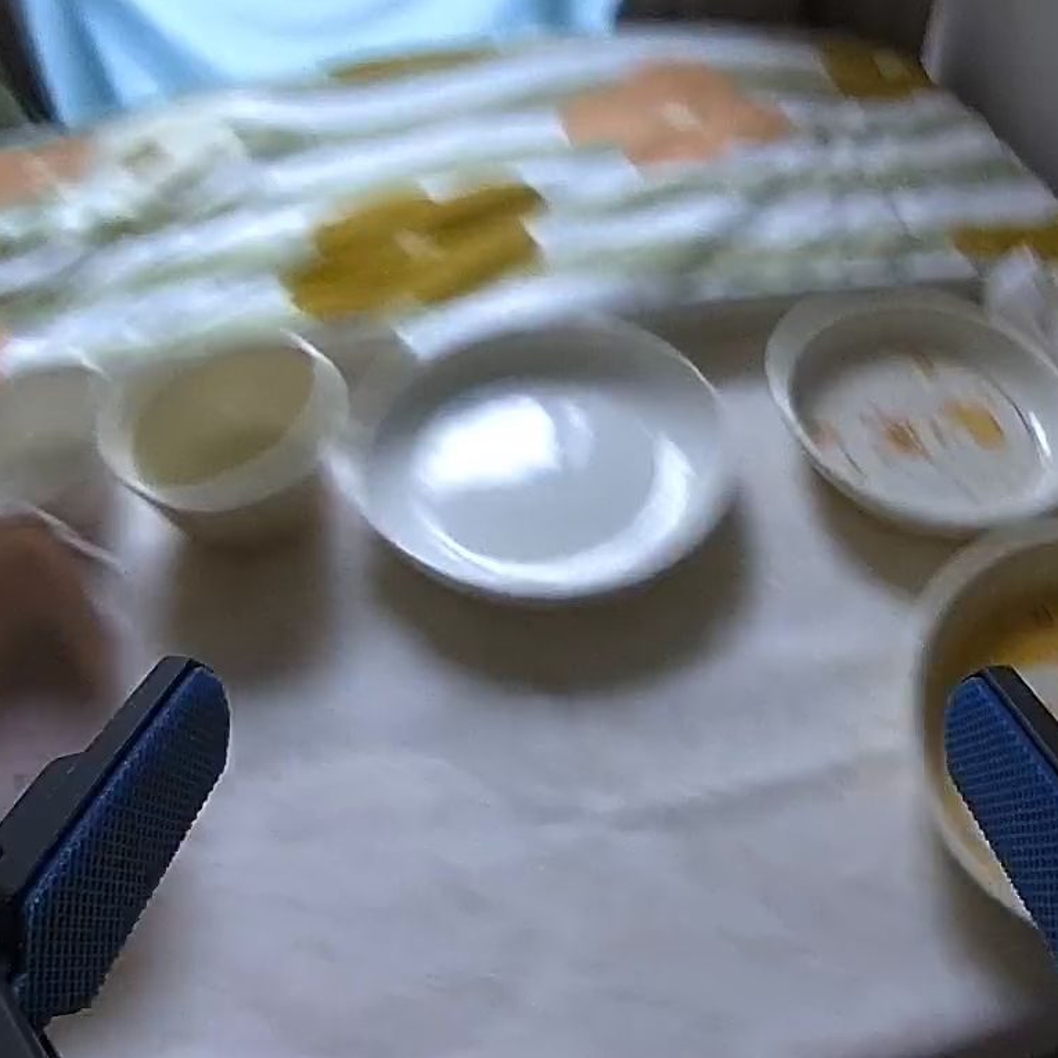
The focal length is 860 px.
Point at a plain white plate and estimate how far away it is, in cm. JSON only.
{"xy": [562, 461], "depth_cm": 43.7}
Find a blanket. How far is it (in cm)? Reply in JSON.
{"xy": [647, 168], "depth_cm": 99.4}
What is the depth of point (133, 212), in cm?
92.2
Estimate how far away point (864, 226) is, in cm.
92.8
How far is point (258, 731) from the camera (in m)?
0.327
